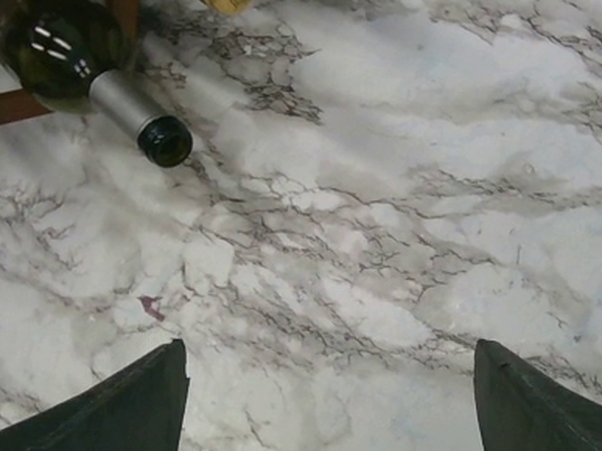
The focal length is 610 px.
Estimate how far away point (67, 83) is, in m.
0.368
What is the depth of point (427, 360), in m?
0.349
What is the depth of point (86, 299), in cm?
44.0
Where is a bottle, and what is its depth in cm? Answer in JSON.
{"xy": [58, 39], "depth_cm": 36.7}
